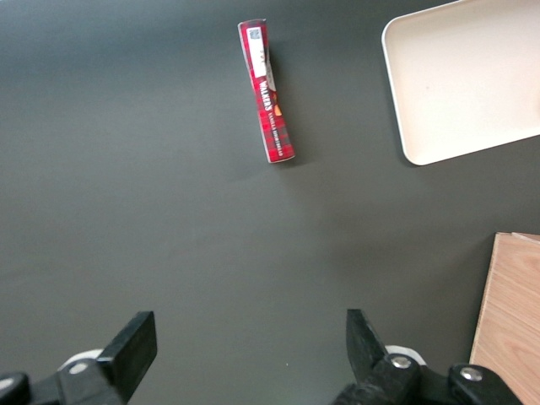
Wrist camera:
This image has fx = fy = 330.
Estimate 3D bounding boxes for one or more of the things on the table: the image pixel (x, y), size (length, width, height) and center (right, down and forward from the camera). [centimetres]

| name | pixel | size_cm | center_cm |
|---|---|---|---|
| red Walkers snack box | [278, 148] | [21.4, 4.5, 10.1] | [-0.4, -17.6, 55.2] |

